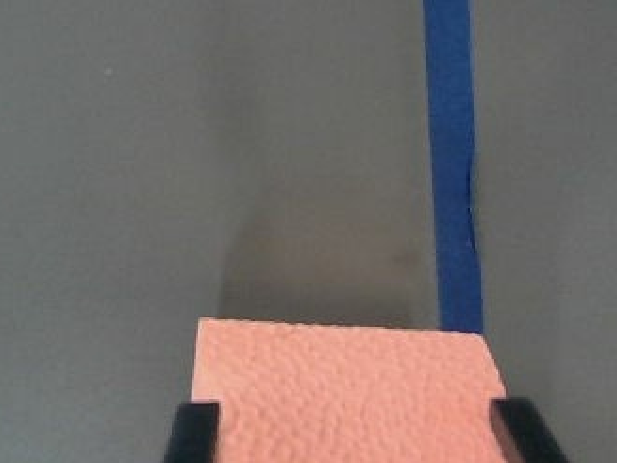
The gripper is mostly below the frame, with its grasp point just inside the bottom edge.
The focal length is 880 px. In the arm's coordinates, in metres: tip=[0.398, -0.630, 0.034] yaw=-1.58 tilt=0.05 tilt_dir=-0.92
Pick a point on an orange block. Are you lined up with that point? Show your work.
Orange block: at (355, 445)
Where the gripper would land: (354, 451)
Offset right in the picture: about -0.001 m
Offset up in the picture: about 0.009 m
Picture right, in the arm's axes = (cos(yaw), sin(yaw)) = (cos(-1.58), sin(-1.58)) = (-0.009, -1.000)
Picture up, in the arm's axes = (-sin(yaw), cos(yaw)) = (1.000, -0.009)
Move = offset right * picture right + offset up * picture up = -0.001 * (-0.009, -1.000) + 0.009 * (1.000, -0.009) = (0.009, 0.001) m
Goal = tip + move = (0.398, -0.630) + (0.009, 0.001) = (0.407, -0.629) m
Distance to move = sqrt(0.009^2 + 0.001^2) = 0.009 m
Lined up (within 0.02 m)? 0.009 < 0.02, so yes
